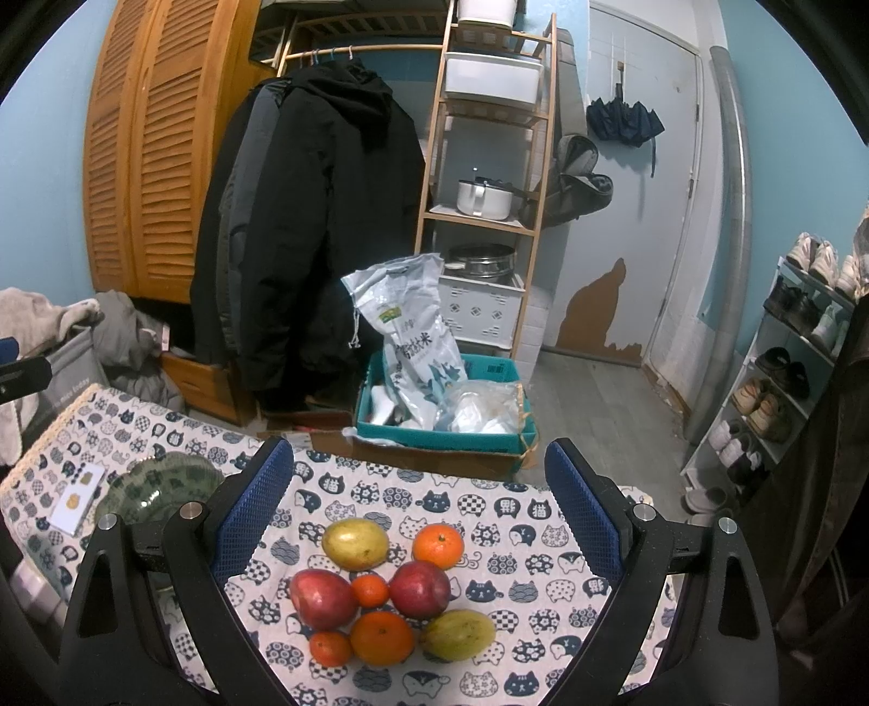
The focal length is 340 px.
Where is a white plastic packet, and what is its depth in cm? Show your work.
Pixel: (396, 295)
Opposite edges: (388, 262), (443, 394)
Size in the image = √((443 - 388)² + (394 - 262)²) = 143 px
Real size ≈ 28.4 cm
Depth = focal length · real size / size in the image = 340 · 28.4 / 143 = 67.5 cm
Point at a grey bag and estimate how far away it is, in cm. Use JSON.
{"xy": [577, 192], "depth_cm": 71.2}
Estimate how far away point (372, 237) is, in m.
0.680
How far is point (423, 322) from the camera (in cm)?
72.2
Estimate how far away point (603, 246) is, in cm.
141.8
